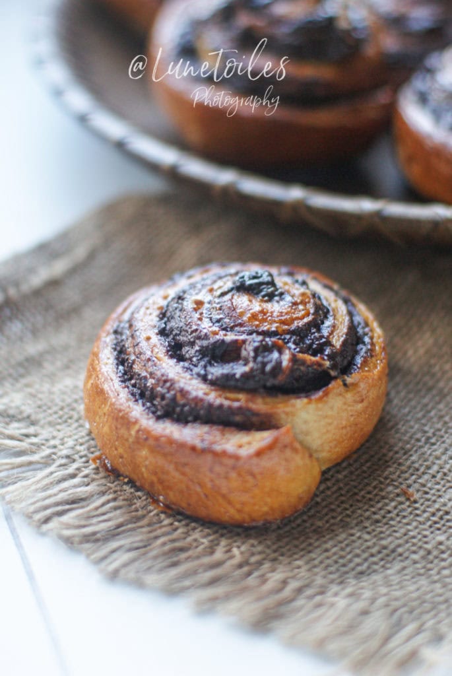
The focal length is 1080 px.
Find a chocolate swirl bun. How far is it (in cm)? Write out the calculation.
Pixel: (234, 389)
Endpoints: (88, 420), (385, 357)
Span in the image = sqrt((385 - 88)**2 + (420 - 357)**2) = 304 px
Real span ~ 9.0 cm
Depth = focal length * real span / span in the image = 1080 * 9.0 / 304 = 32.0 cm
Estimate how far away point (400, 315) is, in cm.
40.1
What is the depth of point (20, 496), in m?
0.321
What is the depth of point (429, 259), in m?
0.424
